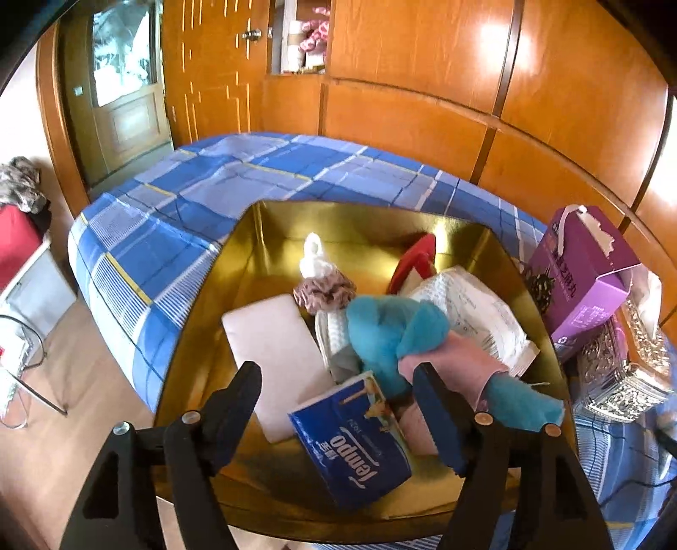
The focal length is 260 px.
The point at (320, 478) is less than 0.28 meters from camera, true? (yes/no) Yes.
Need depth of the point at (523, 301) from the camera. 0.201 meters.
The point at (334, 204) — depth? 0.261 meters.
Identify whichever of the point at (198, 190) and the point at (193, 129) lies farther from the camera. The point at (193, 129).
